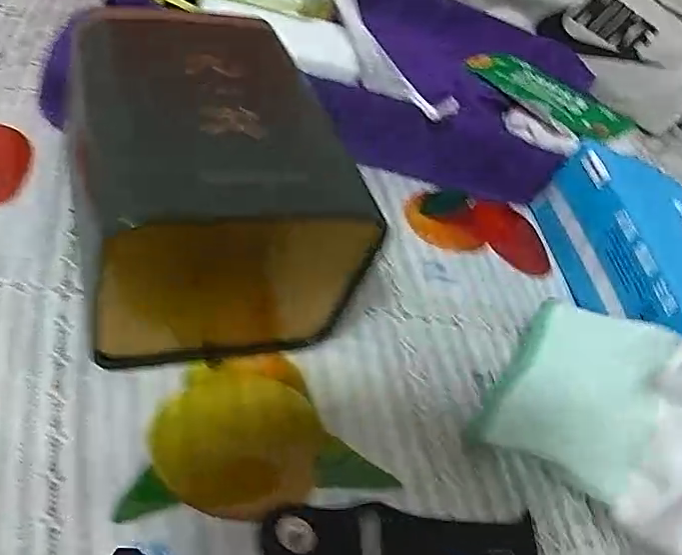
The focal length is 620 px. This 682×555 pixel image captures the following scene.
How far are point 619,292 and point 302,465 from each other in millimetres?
170

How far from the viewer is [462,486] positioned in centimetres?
19.2

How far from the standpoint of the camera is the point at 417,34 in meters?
0.440

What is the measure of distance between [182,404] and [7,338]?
2.34 inches

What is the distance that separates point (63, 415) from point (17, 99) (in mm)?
166

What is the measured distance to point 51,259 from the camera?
0.194 m

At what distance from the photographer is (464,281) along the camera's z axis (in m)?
0.267

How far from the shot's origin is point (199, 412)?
0.579ft

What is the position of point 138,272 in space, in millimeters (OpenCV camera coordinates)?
(-50, -2, 148)

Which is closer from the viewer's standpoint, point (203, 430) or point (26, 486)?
point (26, 486)

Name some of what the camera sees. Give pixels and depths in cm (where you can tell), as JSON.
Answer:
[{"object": "dark green tin", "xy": [213, 180], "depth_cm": 15.3}, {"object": "glove", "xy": [674, 430]}]

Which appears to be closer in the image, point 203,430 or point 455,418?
point 203,430

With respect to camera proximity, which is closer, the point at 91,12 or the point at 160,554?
the point at 160,554

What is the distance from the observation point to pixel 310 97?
20.0cm

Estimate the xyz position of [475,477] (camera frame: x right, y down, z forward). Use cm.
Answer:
(4.7, 6.7, 19.7)

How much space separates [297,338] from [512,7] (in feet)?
1.283

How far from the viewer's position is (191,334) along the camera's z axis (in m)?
0.177

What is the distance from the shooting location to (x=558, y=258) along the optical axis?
306 mm
